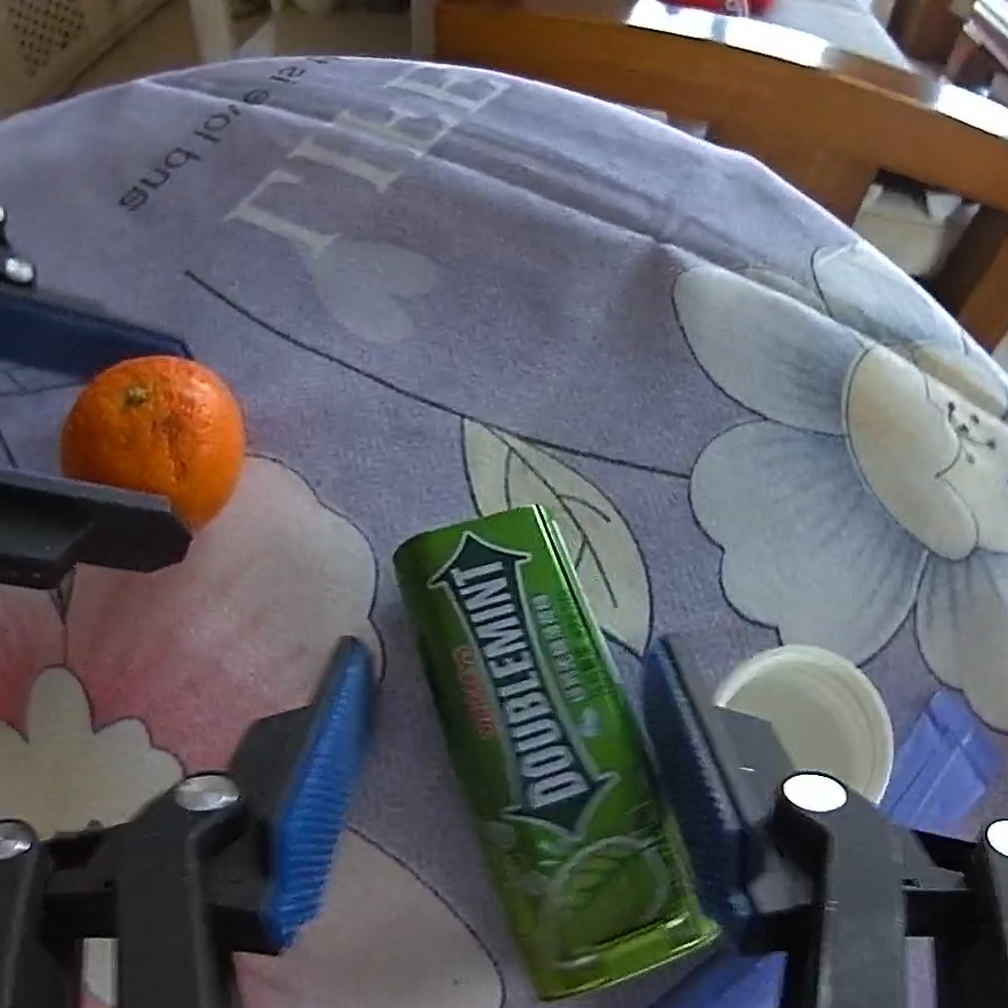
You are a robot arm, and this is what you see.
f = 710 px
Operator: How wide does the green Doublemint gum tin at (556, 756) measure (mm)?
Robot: 32 mm
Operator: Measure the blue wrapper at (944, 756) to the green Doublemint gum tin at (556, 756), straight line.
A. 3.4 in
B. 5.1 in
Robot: A
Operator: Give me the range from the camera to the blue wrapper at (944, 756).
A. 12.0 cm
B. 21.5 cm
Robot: A
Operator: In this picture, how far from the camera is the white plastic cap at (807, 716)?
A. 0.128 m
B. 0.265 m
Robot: A
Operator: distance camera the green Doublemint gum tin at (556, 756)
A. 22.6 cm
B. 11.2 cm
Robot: B
